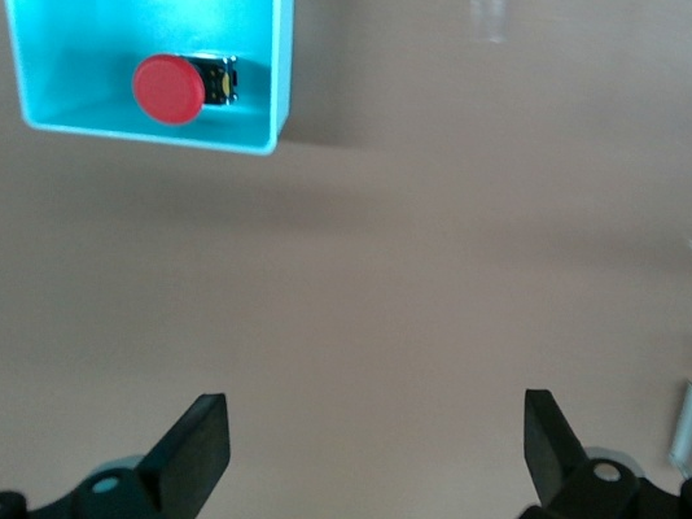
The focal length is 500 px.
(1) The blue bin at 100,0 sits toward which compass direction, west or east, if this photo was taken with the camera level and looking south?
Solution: East
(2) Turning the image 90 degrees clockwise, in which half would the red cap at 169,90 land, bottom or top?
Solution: Top
